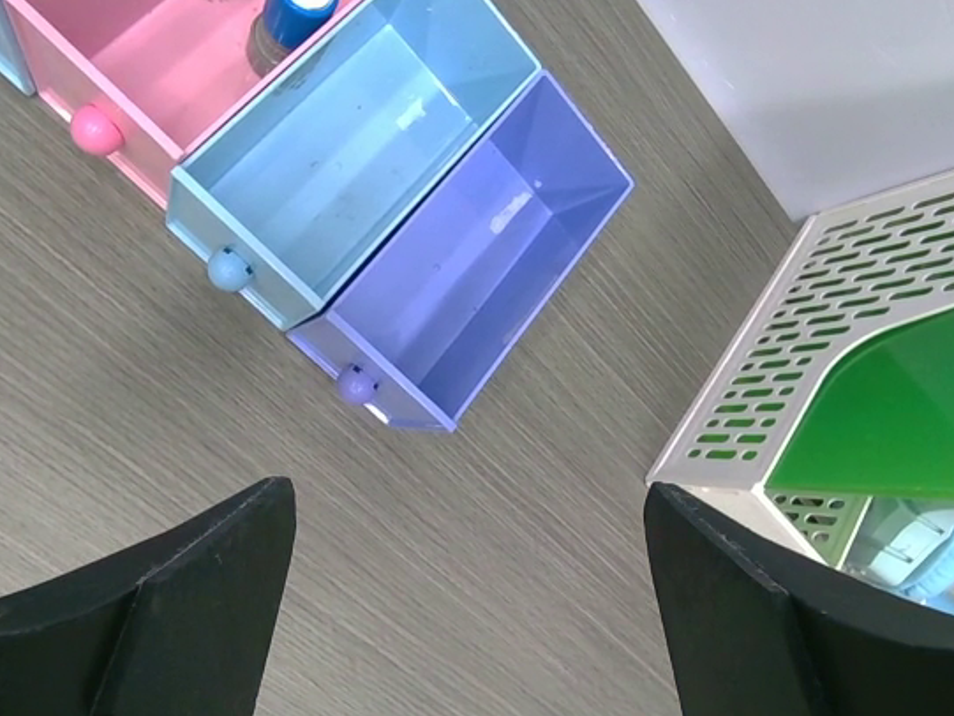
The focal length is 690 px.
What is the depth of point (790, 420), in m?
0.384
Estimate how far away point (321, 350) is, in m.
0.325
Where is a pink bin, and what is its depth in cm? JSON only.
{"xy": [145, 69], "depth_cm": 31.4}
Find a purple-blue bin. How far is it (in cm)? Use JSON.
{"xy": [411, 341], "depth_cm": 37.0}
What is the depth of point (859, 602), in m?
0.082
